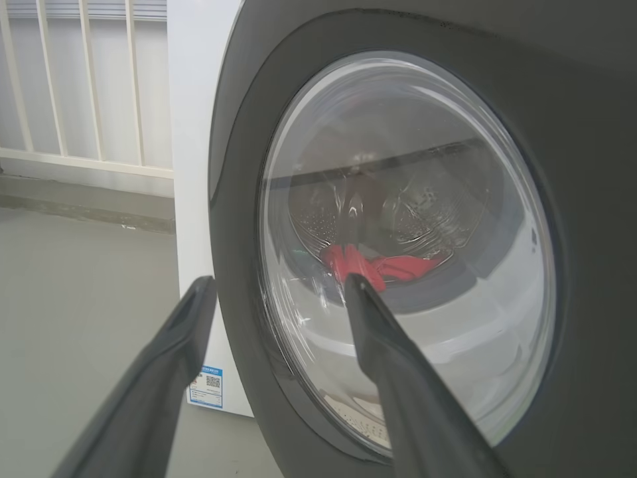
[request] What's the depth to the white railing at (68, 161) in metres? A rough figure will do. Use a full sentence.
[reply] By my estimate, the white railing at (68, 161) is 1.3 meters from the camera.
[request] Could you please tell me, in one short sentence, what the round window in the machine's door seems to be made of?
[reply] It seems to be made of clear glass or plastic.
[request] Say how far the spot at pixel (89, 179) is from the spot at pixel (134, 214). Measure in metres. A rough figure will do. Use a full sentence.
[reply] From the spot at pixel (89, 179) to the spot at pixel (134, 214) it is 0.3 meters.
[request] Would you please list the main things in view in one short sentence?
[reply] A front-loading washing machine with a red item inside, a white railing, a grey floor and two dark gripper fingers are in view.
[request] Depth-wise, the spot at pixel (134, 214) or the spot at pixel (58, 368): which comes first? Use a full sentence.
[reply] Of the spot at pixel (134, 214) and the spot at pixel (58, 368), the one in front from the camera's view is the spot at pixel (58, 368).
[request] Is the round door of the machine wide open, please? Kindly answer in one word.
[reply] No
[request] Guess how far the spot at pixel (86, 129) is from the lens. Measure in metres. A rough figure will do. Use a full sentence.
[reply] The distance between the lens and the spot at pixel (86, 129) is 1.3 meters.
